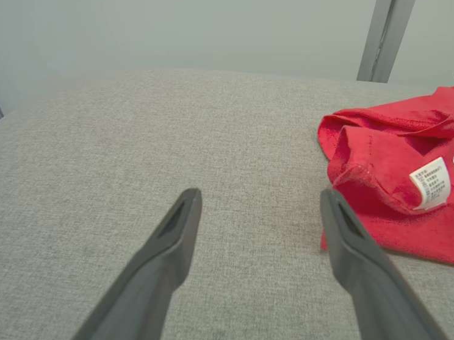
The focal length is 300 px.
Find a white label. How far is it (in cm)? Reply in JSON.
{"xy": [429, 177], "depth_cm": 17.7}
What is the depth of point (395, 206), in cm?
17.7
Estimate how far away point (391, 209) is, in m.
0.182
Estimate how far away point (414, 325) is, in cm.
6.0
